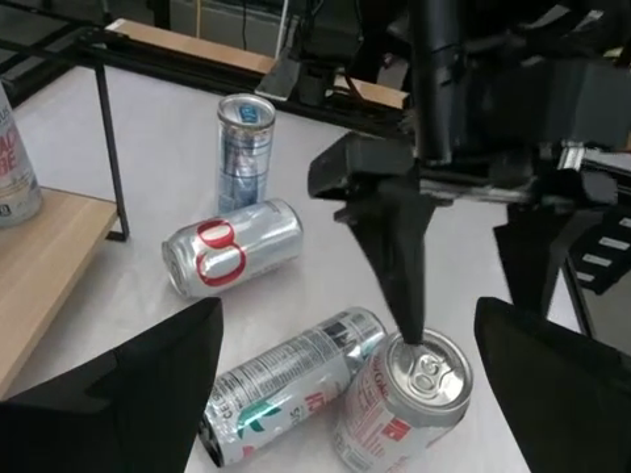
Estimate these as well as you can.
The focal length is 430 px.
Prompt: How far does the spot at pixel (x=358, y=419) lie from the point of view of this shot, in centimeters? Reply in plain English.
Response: Measured from the camera, the spot at pixel (x=358, y=419) is 27.6 centimeters away.

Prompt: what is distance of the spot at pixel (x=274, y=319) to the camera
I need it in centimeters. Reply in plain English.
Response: From the lens, the spot at pixel (x=274, y=319) is about 39.5 centimeters away.

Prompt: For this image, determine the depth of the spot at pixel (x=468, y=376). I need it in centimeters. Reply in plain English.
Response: The distance from the camera to the spot at pixel (x=468, y=376) is 25.0 centimeters.

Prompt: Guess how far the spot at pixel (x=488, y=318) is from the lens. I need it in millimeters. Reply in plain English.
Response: The camera is separated from the spot at pixel (x=488, y=318) by 100 millimeters.

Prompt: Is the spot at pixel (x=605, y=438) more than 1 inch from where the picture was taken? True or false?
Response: true

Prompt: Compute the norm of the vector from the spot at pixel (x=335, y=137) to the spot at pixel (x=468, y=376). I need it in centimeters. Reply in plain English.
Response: The spot at pixel (x=335, y=137) and the spot at pixel (x=468, y=376) are 44.9 centimeters apart.

